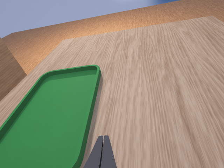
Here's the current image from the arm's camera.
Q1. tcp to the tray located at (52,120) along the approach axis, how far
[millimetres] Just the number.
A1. 112

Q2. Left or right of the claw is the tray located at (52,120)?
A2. left

